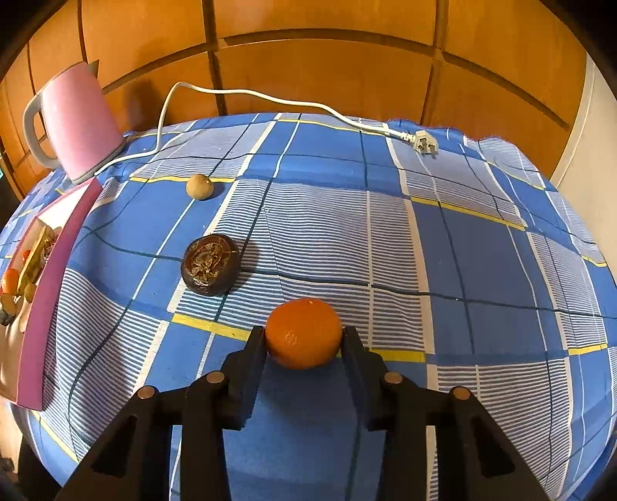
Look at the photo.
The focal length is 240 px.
Question: Tell me if the small orange fruit at [303, 329] would slide into a 2 cm opening without touching the sides. (Y/N)
Answer: N

Question: Please compute the straight-line distance between the small orange fruit at [303, 329] and the small tan round fruit at [200, 187]. Give it in centimetres.
Answer: ~17.4 cm

